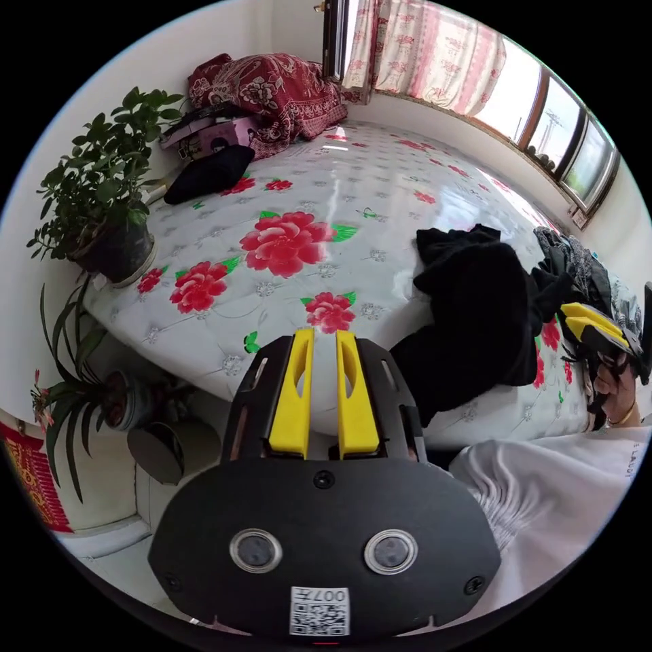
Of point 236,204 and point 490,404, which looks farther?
point 236,204

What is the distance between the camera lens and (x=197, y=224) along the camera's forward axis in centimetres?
40.5

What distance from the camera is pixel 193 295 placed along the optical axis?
0.32 metres

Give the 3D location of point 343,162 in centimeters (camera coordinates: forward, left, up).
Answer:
(58.0, -6.3, 67.1)

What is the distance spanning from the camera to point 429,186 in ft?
1.84

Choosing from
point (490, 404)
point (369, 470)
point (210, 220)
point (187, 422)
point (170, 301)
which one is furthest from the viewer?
point (187, 422)

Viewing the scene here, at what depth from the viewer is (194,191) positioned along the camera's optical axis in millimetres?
439

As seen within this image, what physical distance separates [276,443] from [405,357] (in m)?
0.25

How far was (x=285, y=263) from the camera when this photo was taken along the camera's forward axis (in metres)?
0.35

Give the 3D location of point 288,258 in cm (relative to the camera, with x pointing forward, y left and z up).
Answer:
(35.7, 7.6, 14.5)

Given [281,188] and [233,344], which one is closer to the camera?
[233,344]

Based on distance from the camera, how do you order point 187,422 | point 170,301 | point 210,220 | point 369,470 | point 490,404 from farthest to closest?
point 187,422
point 210,220
point 170,301
point 490,404
point 369,470

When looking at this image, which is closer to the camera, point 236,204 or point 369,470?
point 369,470

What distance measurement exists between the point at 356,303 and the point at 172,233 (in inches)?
21.74

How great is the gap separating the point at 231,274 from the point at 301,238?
0.537 feet

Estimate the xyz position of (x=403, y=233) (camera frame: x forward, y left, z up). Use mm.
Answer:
(411, -188, 242)

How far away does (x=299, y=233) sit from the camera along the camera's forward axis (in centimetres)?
38.5

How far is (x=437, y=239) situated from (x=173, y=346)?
1.977 feet

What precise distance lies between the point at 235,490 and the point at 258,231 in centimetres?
46.1

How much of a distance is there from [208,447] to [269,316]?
895 mm

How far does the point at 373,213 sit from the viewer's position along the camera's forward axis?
43.4cm

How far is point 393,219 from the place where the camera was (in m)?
0.43

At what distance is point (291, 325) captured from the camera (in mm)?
298
